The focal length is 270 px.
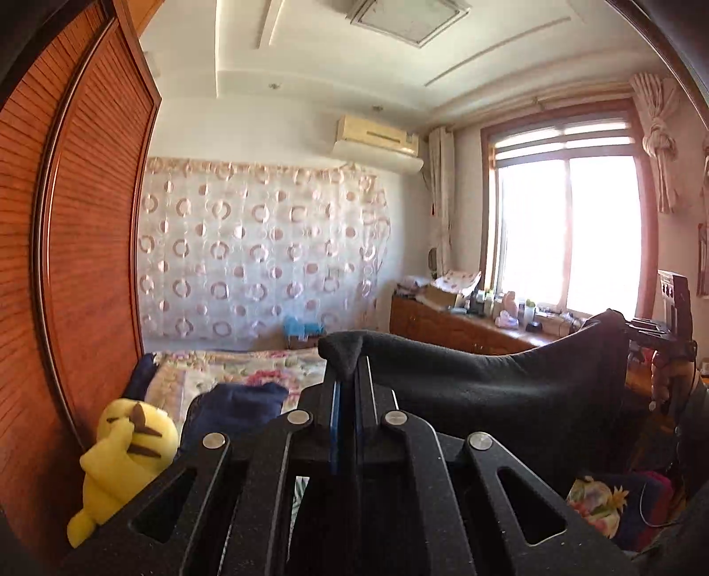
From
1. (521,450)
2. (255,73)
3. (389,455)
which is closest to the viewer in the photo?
(389,455)

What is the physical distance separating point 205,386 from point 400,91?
2.504m

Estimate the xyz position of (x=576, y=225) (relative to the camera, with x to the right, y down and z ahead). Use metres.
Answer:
(1.612, -0.508, 1.375)

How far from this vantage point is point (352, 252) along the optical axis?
7.738 ft

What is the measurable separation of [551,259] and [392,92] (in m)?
1.854

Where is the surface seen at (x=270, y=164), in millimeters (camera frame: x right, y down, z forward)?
(-621, -1079, 1967)

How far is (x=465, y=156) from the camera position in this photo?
2.152m

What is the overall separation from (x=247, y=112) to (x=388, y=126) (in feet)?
4.218

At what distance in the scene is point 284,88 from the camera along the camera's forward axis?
1.743 m

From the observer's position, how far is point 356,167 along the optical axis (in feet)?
7.384

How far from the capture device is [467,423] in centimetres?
11.2

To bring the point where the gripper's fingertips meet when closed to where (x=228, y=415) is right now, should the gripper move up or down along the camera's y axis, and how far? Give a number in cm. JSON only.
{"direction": "down", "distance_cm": 16.8}

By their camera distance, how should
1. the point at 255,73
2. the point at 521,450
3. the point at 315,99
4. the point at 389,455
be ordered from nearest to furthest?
the point at 389,455, the point at 521,450, the point at 255,73, the point at 315,99

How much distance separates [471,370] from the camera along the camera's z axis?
13.1 centimetres

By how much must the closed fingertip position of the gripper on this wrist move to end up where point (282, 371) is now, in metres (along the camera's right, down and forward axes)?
(-0.330, 0.338, 1.202)

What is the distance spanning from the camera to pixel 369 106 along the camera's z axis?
206.1 centimetres

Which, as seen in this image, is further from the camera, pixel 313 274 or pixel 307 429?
pixel 313 274

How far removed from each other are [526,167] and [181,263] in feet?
9.349

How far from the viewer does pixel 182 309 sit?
1876 millimetres

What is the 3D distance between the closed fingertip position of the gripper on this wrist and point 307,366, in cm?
135.2

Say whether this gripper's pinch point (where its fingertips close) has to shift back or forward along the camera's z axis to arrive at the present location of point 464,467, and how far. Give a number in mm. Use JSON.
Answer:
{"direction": "back", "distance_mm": 71}

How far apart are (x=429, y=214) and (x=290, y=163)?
1.451 m

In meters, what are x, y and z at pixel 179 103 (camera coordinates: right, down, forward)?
(-1.417, -1.640, 1.534)

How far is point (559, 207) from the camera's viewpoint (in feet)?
4.890

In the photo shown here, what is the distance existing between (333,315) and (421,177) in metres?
1.630

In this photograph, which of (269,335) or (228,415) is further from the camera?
(269,335)

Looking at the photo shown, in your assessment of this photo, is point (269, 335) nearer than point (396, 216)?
Yes
